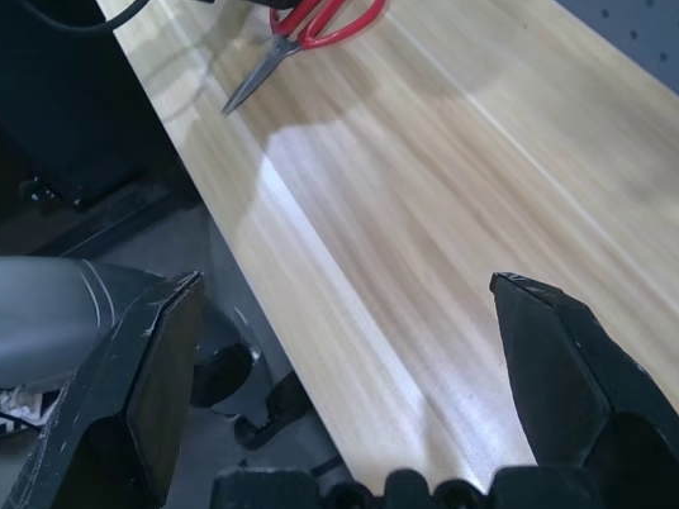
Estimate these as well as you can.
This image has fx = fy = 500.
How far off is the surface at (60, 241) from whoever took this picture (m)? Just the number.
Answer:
0.984
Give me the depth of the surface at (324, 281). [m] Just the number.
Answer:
0.306
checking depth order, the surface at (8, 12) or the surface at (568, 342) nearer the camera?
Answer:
surface at (568, 342)
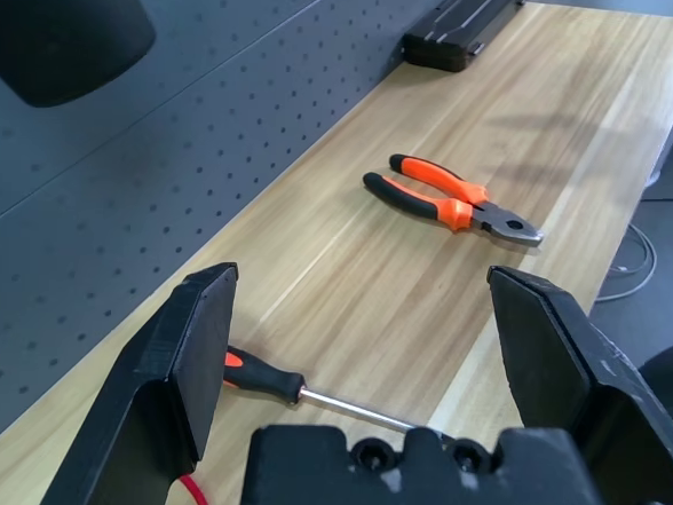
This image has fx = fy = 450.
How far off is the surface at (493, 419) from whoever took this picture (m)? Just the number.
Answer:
0.259
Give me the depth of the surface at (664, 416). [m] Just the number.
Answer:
0.072
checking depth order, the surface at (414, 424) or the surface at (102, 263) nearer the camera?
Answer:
surface at (414, 424)
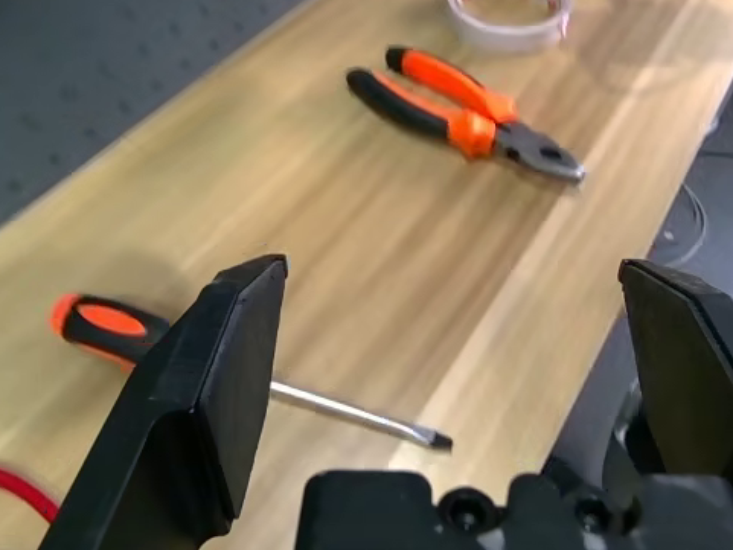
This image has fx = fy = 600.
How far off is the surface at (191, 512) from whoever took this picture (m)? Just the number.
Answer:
0.090
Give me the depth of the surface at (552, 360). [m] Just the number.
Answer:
0.263
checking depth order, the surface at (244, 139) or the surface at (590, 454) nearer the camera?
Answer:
surface at (244, 139)
